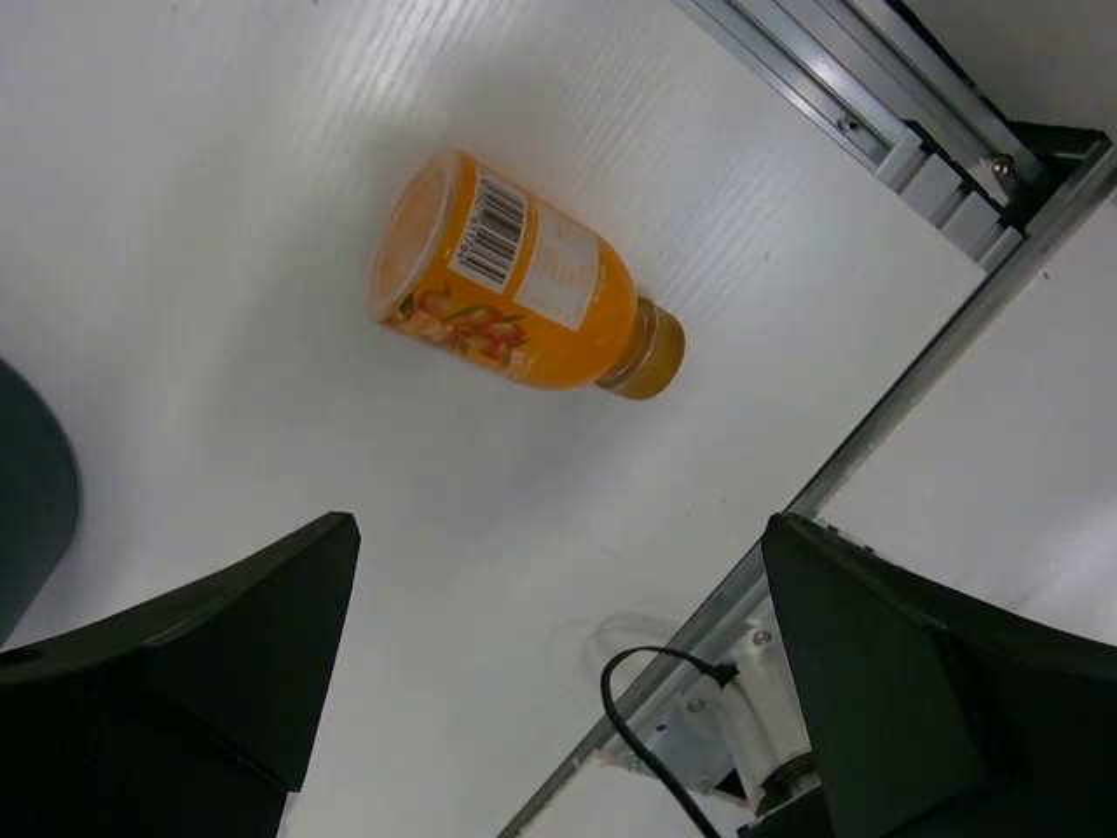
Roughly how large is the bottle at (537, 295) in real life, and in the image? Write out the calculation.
Actual span ~ 12.2 cm
Opposite edges: (389, 221), (678, 366)
Span in pixels = sqrt((678 - 389)**2 + (366 - 221)**2) = 323 px
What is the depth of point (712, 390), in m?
0.322
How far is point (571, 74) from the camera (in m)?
0.253
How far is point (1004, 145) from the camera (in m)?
0.325
